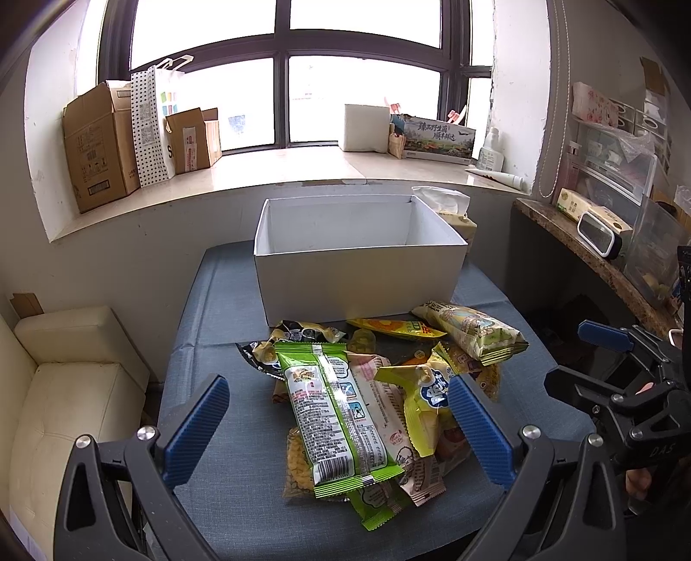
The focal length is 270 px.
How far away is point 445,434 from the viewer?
211 mm

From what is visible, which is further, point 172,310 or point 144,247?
point 172,310

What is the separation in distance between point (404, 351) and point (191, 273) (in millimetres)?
535

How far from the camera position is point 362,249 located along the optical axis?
0.32m

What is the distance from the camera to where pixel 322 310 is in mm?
371

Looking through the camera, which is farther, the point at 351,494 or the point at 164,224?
the point at 164,224

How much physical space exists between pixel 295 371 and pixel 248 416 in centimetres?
10.0

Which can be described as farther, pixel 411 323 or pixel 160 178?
pixel 160 178

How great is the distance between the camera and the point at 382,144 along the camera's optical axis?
2.690 ft

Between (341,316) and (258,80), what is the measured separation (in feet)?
3.26

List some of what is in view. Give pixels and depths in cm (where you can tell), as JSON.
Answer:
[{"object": "stone shelf", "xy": [595, 258]}, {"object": "yellow packet", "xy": [427, 401], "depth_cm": 20.9}, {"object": "pale green bag", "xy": [470, 330], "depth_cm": 25.7}, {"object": "open white box", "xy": [358, 276], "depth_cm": 34.3}, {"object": "cream sofa", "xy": [64, 388]}, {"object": "long green packet", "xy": [332, 409], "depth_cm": 21.2}]

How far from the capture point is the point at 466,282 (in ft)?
1.54

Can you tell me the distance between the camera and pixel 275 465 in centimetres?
22.7

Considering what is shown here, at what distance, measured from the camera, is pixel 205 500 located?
7.25 inches

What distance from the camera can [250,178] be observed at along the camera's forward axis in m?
0.55

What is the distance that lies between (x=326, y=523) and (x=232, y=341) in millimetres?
264

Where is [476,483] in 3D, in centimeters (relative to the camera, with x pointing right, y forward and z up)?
(14.4, 20.4, -19.6)

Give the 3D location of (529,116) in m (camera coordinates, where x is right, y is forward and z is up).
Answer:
(0.591, 0.522, 0.574)
